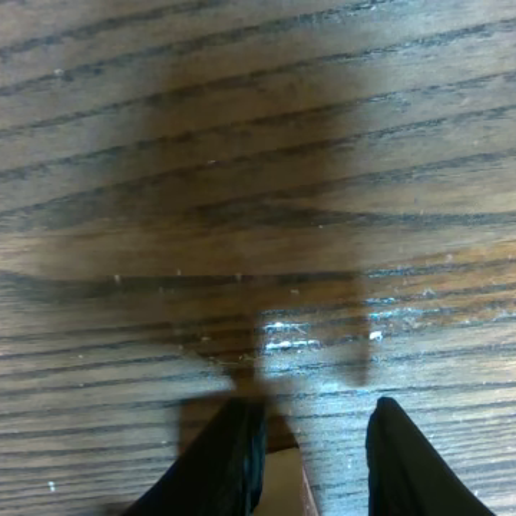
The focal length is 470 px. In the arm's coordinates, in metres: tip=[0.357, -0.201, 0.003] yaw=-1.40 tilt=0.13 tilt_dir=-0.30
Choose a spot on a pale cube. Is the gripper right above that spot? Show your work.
Pale cube: pixel (283, 485)
Spot straight below the gripper: (294, 394)
Gap right in the image: about -0.002 m
Gap up in the image: about -0.018 m
Image right, in the arm's axes = (cos(yaw), sin(yaw)) = (cos(-1.40), sin(-1.40)) = (0.170, -0.985)
Image up, in the arm's axes = (-sin(yaw), cos(yaw)) = (0.985, 0.170)
Move = gap right * image right + gap up * image up = -0.002 * (0.170, -0.985) + (-0.018) * (0.985, 0.170) = (-0.018, -0.001) m
Goal = tip + move = (0.357, -0.201) + (-0.018, -0.001) = (0.339, -0.202) m
Length of the move = sqrt((-0.018)^2 + (-0.001)^2) = 0.018 m
Lined up (within 0.02 m)? 0.018 < 0.02, so yes
